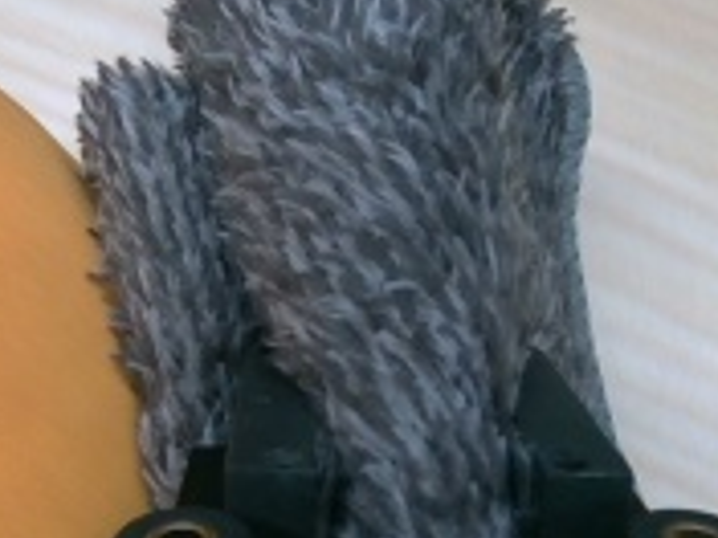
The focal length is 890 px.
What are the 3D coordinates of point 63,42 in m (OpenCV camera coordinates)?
(-0.070, -0.053, 0.211)

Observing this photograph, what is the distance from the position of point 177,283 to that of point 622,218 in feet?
0.440

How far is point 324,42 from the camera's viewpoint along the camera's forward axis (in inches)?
3.51

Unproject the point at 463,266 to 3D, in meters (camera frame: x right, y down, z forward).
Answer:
(0.010, 0.000, 0.086)

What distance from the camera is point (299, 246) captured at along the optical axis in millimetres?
85

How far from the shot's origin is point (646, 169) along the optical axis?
0.209m

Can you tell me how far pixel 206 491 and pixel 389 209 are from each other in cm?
3.2

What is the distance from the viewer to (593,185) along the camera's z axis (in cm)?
20.6

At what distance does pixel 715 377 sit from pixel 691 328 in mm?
12

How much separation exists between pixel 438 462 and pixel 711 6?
192 mm

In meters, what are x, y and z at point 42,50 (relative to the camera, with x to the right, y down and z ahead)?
(-0.075, -0.051, 0.209)

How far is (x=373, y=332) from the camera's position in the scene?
8.2 cm

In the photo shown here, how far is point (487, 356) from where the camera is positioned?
8.4 cm

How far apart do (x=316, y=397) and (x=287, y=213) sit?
1.8 cm

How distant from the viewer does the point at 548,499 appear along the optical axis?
0.075m

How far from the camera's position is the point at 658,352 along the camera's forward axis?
190mm

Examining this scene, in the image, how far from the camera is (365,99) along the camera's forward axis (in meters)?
0.089
